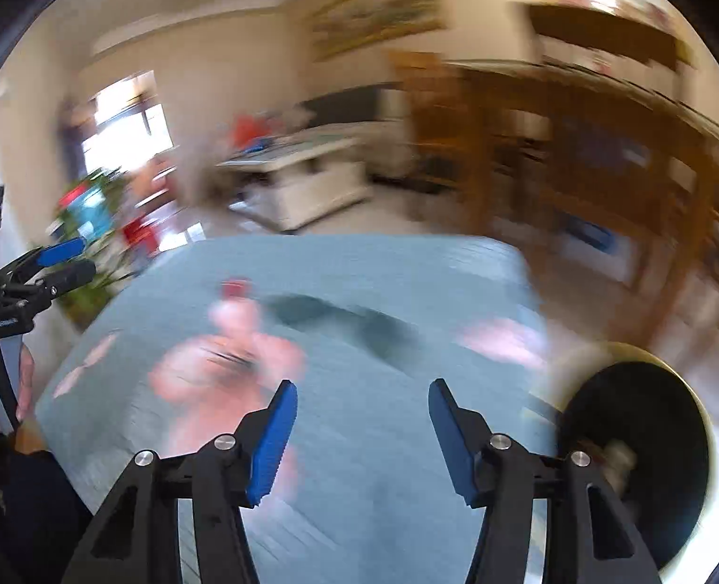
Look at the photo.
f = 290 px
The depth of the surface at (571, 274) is 95 cm.
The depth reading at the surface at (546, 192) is 64 cm.
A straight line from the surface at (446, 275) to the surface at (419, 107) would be 124 cm long.
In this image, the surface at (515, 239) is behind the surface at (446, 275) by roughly 91 cm.
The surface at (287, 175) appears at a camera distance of 148 cm.
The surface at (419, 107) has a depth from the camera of 116 cm.
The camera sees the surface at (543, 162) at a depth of 60 cm.
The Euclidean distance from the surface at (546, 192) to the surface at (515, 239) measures 62 cm.
